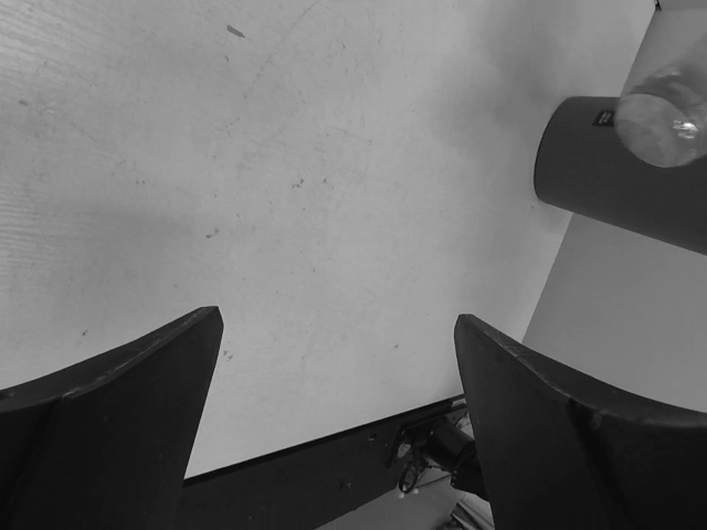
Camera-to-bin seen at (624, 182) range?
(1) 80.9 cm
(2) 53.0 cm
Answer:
(2)
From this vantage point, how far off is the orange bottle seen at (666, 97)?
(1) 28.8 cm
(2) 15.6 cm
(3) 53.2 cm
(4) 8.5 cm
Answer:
(1)
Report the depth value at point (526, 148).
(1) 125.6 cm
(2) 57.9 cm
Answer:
(2)
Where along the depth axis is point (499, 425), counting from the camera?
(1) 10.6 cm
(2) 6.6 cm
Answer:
(1)
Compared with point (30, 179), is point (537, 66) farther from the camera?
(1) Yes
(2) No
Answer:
(1)
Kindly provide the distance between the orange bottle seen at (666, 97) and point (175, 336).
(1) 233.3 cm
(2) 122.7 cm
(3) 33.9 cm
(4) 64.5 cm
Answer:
(3)
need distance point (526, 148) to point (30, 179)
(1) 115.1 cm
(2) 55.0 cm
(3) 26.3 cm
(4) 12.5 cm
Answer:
(2)
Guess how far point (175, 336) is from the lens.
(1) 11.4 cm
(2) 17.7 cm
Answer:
(1)
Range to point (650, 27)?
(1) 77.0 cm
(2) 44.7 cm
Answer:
(1)
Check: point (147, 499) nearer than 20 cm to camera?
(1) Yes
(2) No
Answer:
(1)
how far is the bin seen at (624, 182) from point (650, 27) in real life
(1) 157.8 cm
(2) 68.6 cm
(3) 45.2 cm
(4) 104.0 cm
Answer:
(3)
